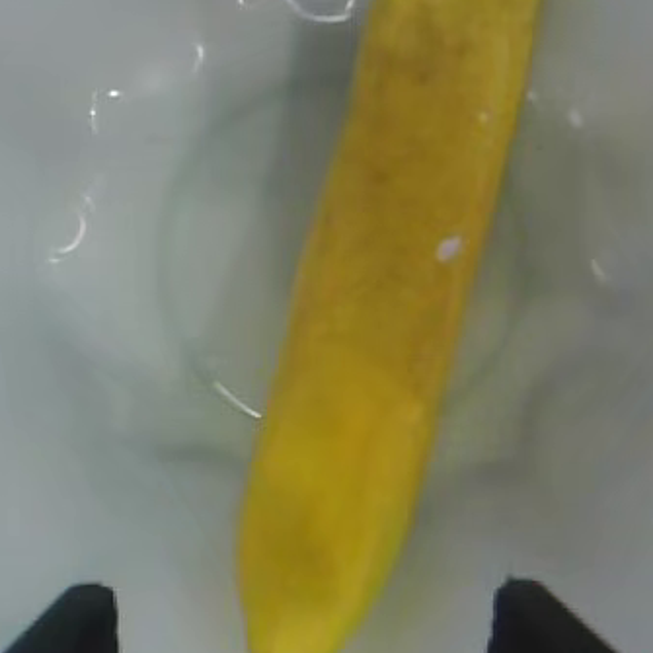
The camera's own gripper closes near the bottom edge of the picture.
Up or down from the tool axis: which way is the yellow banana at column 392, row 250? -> up
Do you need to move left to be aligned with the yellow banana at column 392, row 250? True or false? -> False.
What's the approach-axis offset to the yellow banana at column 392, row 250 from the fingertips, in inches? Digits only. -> 3.4
